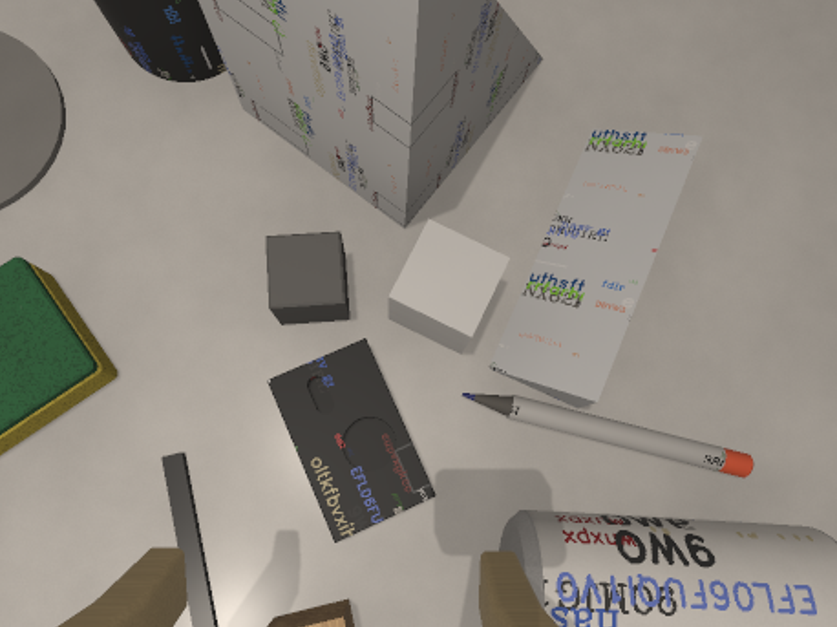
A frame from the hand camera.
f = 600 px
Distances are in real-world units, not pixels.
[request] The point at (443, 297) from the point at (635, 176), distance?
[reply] 114 mm
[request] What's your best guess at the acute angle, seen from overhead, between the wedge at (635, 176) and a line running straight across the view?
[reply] 66°
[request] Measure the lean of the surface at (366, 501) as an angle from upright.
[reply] 90°
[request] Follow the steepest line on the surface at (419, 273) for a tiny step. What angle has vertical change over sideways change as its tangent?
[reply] 0°
